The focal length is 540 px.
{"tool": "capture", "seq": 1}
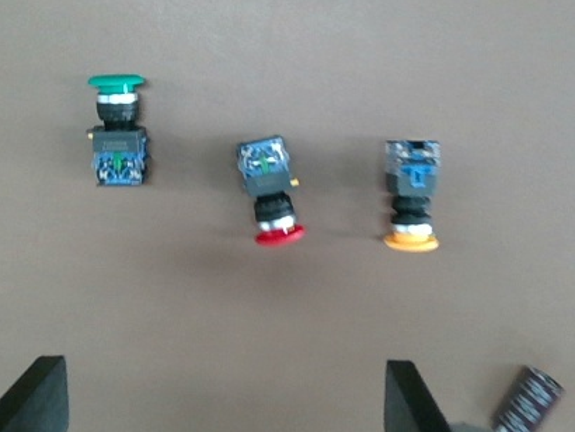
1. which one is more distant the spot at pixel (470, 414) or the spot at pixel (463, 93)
spot at pixel (470, 414)
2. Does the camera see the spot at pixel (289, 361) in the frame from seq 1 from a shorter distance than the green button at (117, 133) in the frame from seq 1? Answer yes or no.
No.
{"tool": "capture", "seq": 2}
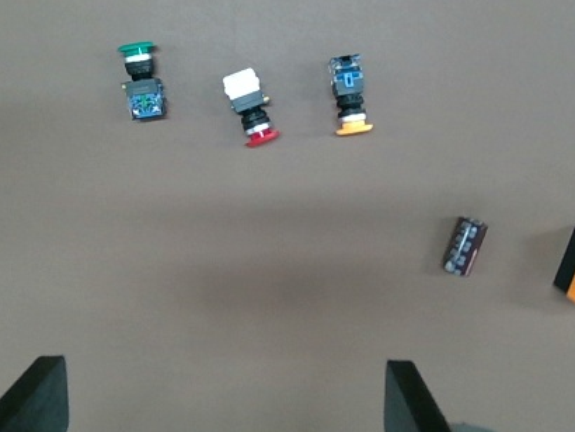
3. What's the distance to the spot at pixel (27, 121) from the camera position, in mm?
585
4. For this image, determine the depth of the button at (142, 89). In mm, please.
554
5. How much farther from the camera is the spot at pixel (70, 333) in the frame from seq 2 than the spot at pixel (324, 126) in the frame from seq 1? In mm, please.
227
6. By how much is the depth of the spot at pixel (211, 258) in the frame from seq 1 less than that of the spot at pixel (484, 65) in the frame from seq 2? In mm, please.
153
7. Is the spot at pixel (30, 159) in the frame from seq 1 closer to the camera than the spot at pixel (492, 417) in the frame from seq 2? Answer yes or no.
Yes.
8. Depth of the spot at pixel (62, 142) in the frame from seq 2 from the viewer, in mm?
591
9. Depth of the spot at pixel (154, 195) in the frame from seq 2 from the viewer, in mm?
607
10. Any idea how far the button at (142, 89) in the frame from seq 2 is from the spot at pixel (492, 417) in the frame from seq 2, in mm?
560
